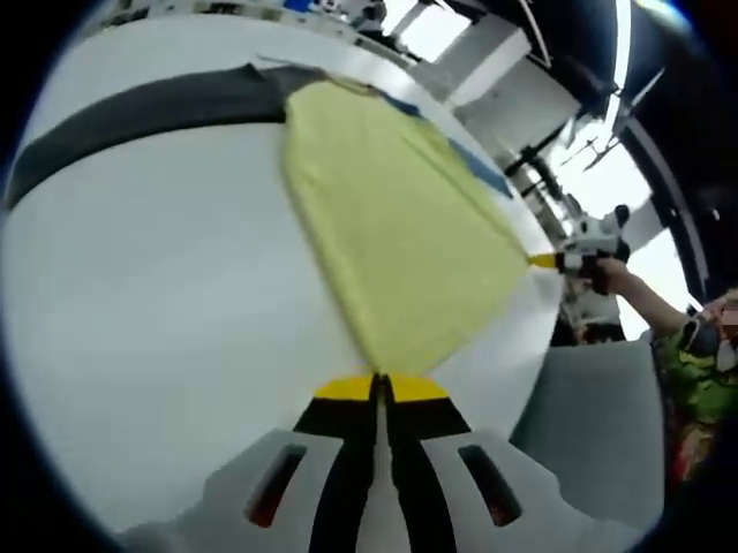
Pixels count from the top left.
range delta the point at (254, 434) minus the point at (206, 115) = -6 centimetres
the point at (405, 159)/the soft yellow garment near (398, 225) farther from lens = the point at (405, 159)
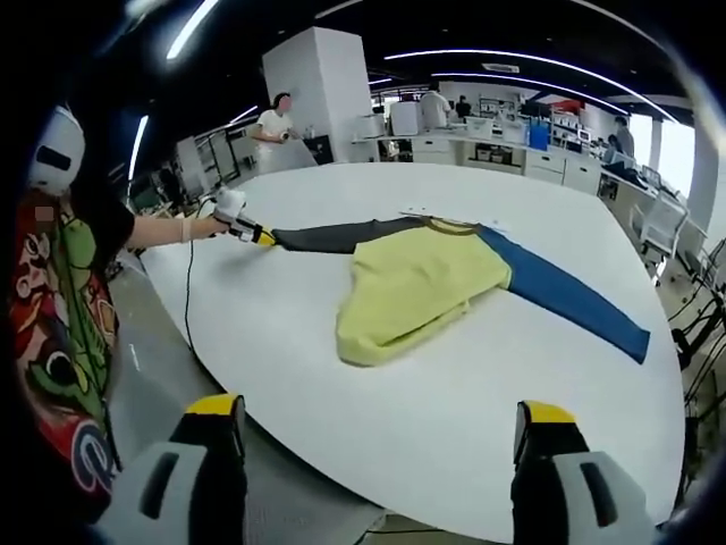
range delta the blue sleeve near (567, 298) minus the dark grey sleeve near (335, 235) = -26 centimetres
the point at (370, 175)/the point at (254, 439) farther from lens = the point at (370, 175)
